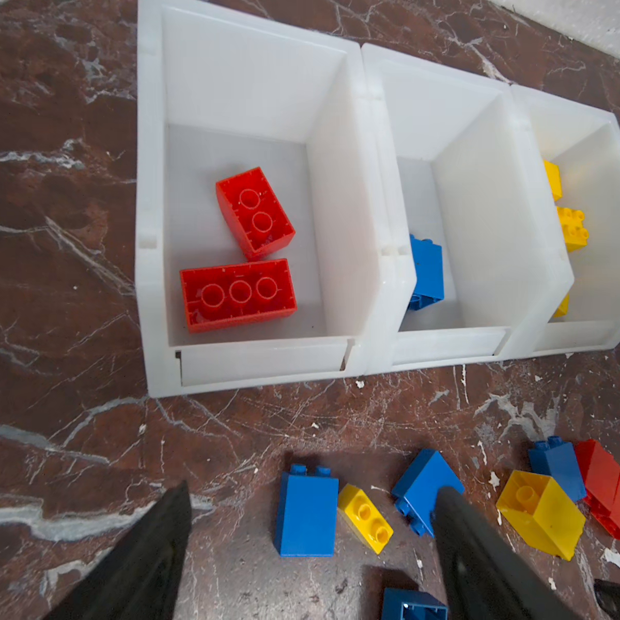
Viewed in portrait after a clockwise quarter-turn, does the blue brick at x=552, y=455 lie toward the top or bottom? Bottom.
Suppose wrapping paper unrolled sideways across the frame reached the blue brick at x=552, y=455 first and the red lego at x=252, y=212 second. Which edge, left or right, did it start at? Right.
If this photo were rotated 90 degrees counterclockwise, would the yellow brick at x=366, y=520 be above or below the red lego at x=252, y=212? Above.
